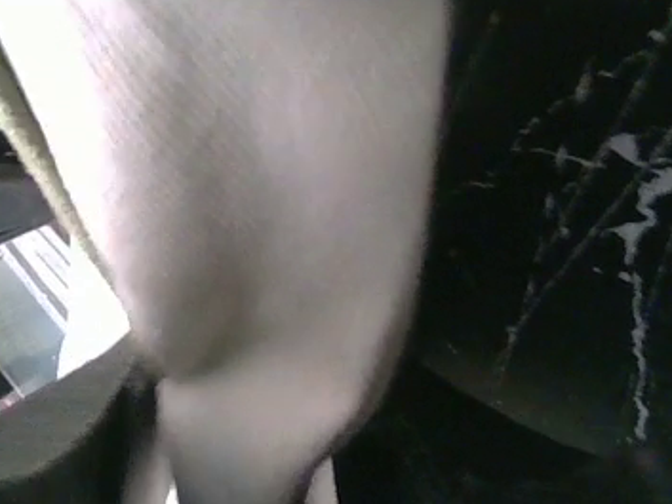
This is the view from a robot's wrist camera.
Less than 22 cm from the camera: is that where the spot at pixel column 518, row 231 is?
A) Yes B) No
A

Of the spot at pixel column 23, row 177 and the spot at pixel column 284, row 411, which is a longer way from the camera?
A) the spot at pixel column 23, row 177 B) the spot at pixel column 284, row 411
A

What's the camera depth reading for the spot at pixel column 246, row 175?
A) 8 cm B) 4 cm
A

